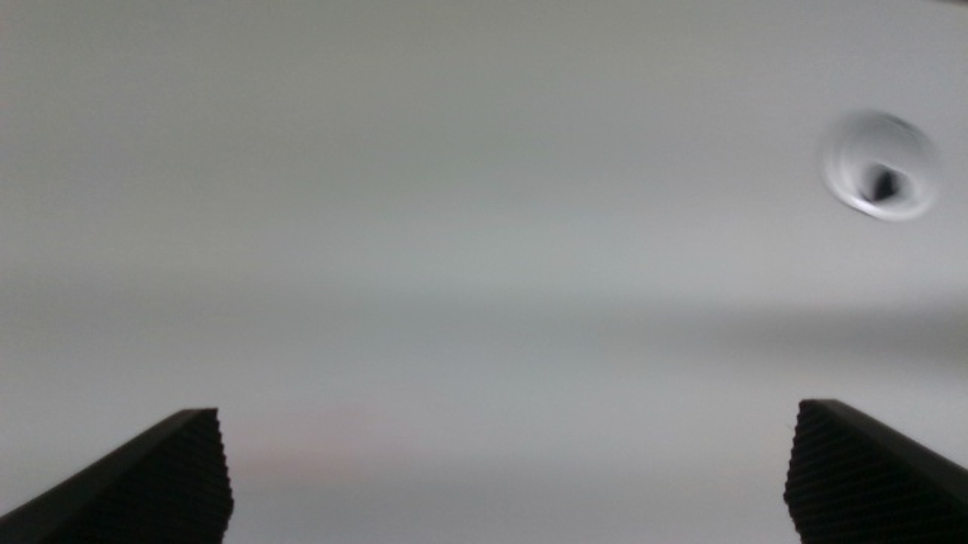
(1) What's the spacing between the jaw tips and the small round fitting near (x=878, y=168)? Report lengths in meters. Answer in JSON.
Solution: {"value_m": 0.314}
